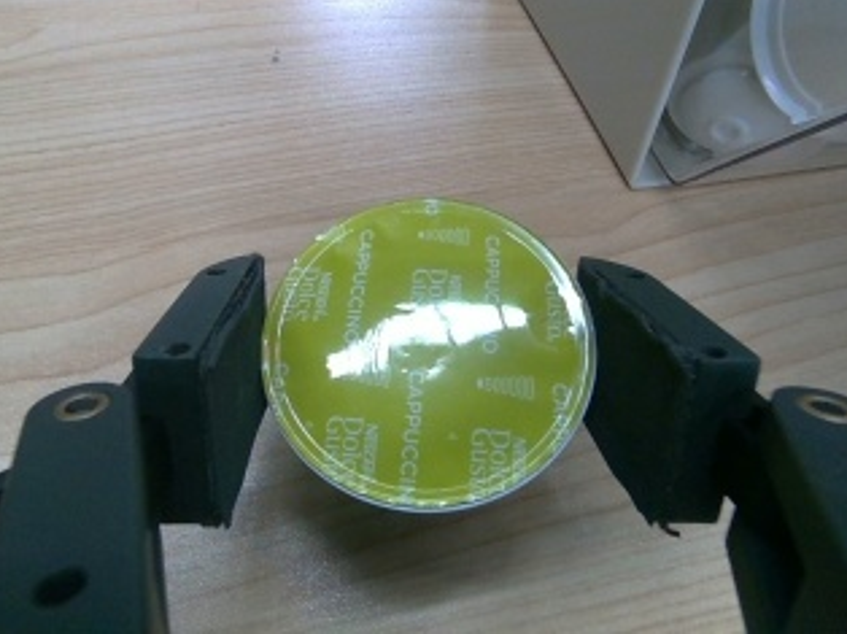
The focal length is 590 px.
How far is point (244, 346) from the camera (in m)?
0.085
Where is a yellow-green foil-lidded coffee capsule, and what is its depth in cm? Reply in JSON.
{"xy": [427, 330], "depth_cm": 8.6}
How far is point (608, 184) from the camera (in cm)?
16.6
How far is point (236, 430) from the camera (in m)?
0.083
